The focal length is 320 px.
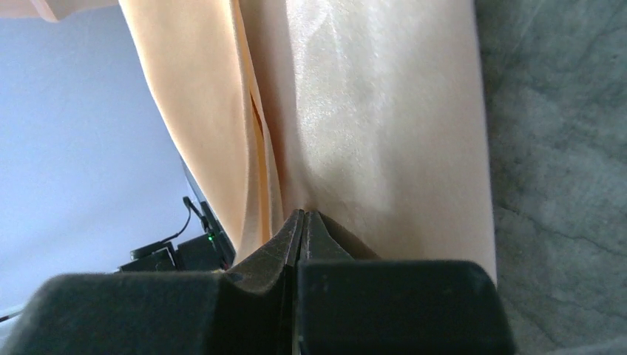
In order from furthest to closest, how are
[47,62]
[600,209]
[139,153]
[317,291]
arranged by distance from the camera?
[139,153], [47,62], [600,209], [317,291]

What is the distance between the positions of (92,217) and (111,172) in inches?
4.38

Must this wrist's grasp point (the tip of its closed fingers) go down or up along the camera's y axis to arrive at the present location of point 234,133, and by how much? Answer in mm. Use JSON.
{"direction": "up", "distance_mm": 39}

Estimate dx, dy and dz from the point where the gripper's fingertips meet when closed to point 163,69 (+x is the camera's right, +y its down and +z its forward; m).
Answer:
(-0.070, -0.071, 0.007)

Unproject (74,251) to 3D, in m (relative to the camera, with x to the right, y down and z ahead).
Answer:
(-0.530, 0.162, 0.686)

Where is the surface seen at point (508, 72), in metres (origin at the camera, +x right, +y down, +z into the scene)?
(0.034, -0.019, 0.058)

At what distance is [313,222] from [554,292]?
3.02 inches

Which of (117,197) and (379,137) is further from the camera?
(117,197)

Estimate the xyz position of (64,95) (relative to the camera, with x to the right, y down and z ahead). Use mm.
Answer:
(-443, -140, 552)

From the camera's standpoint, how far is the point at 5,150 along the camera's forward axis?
1.790 ft

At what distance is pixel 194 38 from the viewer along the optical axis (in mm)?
148

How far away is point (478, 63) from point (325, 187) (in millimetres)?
76

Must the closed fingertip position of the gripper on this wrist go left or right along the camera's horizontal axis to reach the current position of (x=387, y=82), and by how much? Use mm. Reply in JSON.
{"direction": "right", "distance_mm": 23}

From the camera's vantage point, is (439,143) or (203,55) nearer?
(439,143)

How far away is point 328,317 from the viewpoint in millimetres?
30

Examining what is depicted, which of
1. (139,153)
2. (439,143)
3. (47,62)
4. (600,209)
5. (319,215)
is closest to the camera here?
(600,209)

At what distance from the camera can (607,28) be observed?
0.045m

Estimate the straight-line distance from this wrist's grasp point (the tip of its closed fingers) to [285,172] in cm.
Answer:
2.3

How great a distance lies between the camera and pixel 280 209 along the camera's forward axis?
15.4cm

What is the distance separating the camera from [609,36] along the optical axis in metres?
0.045

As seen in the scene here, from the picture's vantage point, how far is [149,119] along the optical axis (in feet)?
2.117

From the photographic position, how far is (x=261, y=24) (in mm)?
133

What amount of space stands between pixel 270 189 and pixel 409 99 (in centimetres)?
8.7

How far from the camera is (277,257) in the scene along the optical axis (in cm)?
8.9

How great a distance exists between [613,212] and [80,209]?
0.813m
